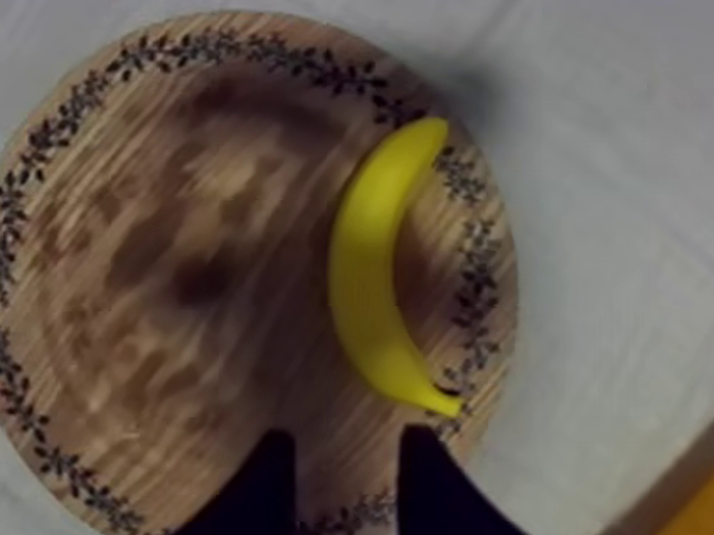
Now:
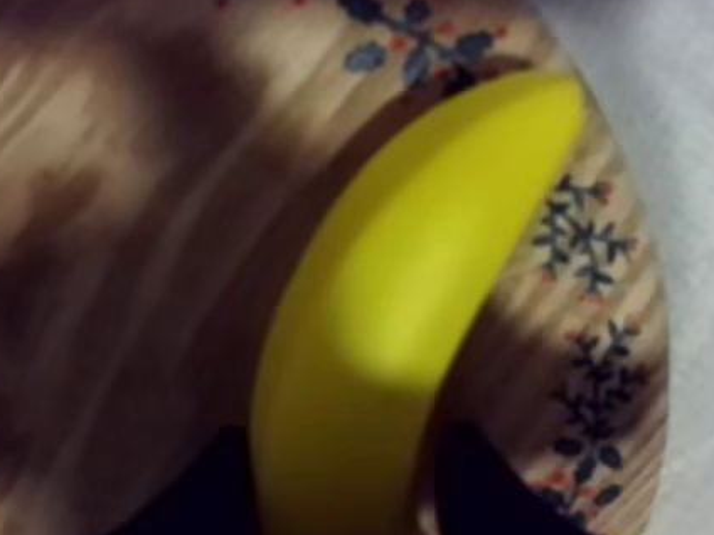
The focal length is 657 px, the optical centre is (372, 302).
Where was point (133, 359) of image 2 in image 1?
[288, 232]
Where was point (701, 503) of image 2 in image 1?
[563, 337]
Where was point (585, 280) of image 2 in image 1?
[466, 200]
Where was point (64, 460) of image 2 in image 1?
[251, 278]
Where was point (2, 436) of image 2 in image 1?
[224, 267]
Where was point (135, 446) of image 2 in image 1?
[284, 271]
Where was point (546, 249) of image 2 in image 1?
[449, 188]
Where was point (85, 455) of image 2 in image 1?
[261, 275]
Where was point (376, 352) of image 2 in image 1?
[375, 197]
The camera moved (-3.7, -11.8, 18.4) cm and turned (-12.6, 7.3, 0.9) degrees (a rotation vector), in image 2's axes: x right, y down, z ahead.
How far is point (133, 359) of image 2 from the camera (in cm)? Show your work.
Same point in image 1: (288, 232)
Lens distortion: too large to triangulate
Depth by eye ≈ 12.6 cm
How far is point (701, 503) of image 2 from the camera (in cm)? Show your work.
Same point in image 1: (563, 337)
Lens distortion: too large to triangulate
Depth by eye ≈ 16.7 cm
